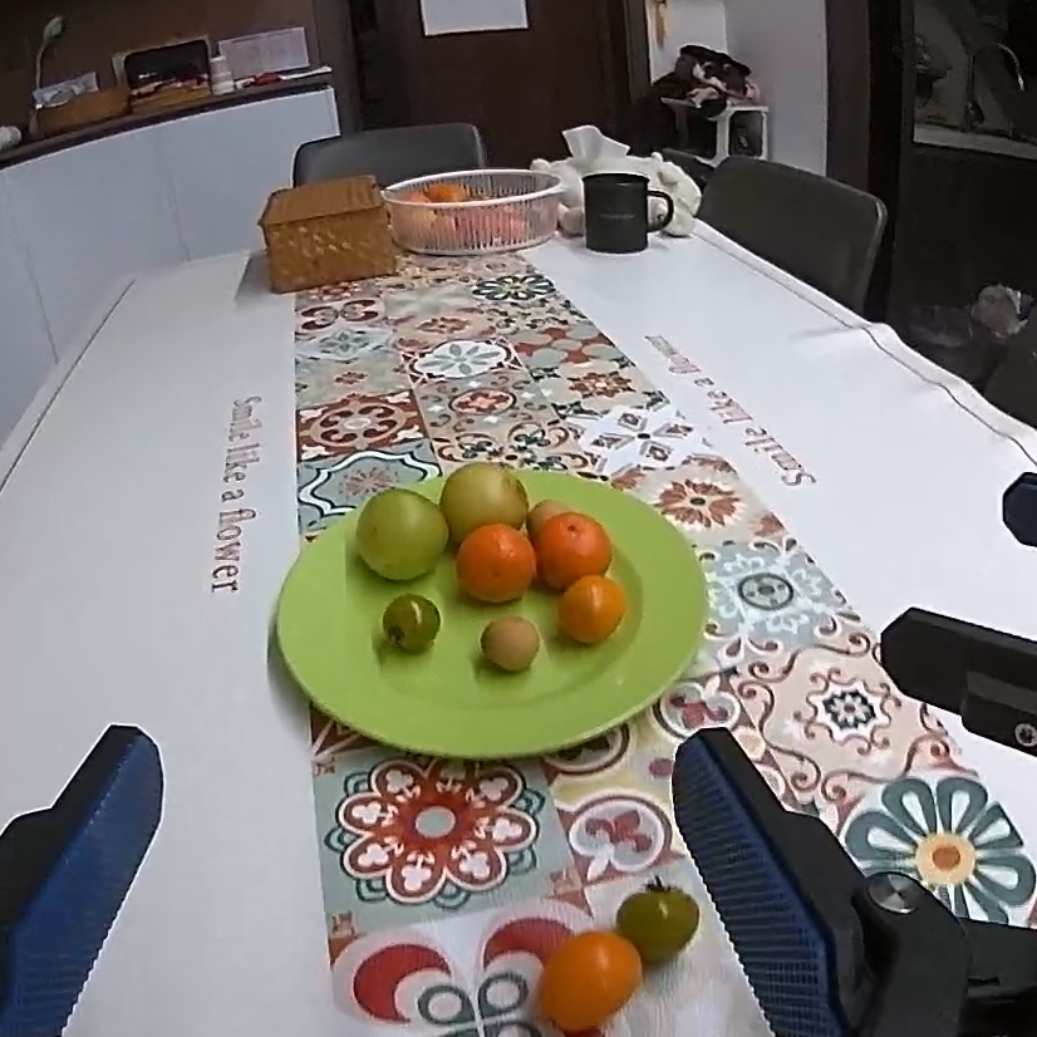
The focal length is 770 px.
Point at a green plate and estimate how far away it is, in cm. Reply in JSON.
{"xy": [436, 701], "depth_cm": 34.2}
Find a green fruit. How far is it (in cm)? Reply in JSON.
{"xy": [401, 531], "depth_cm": 39.7}
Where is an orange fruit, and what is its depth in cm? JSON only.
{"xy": [491, 565], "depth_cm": 37.7}
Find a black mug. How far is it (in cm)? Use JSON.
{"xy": [617, 197], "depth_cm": 87.3}
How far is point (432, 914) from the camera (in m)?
0.264
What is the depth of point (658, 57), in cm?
193.1
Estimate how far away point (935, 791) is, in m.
0.265
